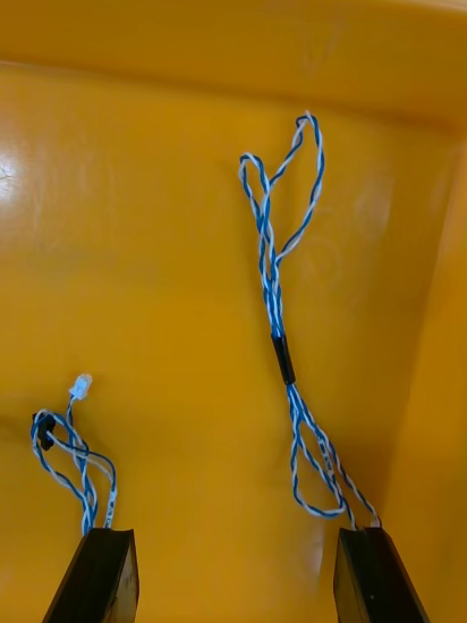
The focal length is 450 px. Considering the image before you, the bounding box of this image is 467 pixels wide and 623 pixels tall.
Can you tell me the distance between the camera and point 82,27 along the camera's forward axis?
0.419 ft

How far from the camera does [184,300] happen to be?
0.169 metres

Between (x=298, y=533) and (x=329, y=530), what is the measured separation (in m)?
0.013

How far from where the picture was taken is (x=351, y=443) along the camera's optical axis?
18.3cm

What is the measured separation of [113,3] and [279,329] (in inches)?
4.38

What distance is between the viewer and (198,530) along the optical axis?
187 mm

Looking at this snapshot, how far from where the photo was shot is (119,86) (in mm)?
155

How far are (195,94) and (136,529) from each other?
6.75 inches

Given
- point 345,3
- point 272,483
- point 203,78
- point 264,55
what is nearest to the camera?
point 345,3

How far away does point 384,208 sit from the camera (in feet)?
0.545

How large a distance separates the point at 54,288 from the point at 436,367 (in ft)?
0.483

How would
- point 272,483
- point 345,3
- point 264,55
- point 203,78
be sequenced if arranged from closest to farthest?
point 345,3 → point 264,55 → point 203,78 → point 272,483

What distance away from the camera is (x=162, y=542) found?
18.7 cm

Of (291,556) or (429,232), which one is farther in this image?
(291,556)

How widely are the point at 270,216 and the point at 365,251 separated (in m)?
0.039

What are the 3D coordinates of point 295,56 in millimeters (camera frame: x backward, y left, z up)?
(-129, -18, 73)

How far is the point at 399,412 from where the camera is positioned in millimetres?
182

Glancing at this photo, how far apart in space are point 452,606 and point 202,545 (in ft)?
0.320

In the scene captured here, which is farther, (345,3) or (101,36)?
(101,36)

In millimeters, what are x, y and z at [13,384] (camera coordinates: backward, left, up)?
(-171, 85, -28)

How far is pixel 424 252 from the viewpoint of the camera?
17.0cm

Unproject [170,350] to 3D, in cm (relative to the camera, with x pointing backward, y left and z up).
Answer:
(-17.2, 2.4, -1.5)

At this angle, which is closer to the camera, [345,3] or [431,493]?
[345,3]
